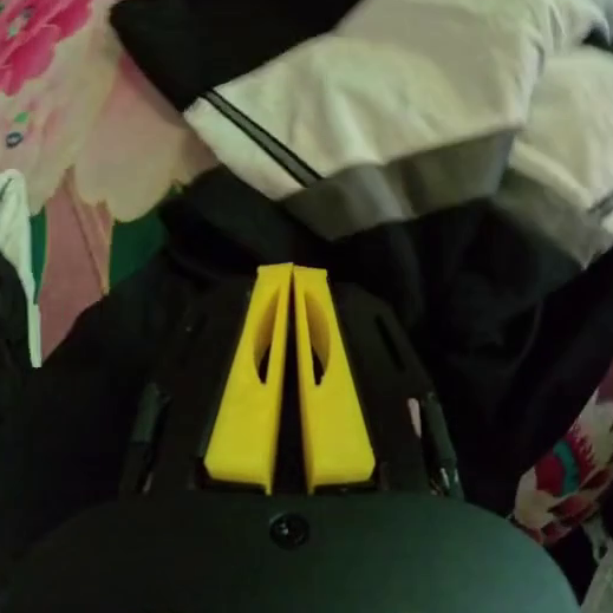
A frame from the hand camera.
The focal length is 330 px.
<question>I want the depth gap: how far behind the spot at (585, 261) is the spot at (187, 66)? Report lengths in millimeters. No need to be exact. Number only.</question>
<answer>93</answer>
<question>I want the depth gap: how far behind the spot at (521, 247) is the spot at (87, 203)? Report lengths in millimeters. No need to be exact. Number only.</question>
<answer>126</answer>
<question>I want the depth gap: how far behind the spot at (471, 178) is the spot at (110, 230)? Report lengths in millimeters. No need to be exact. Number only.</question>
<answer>106</answer>
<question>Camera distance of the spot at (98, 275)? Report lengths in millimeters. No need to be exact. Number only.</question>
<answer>278</answer>
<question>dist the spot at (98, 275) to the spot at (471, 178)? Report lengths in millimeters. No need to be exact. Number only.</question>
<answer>317</answer>
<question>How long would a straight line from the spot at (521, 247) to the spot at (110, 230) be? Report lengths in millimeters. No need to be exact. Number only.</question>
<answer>330</answer>
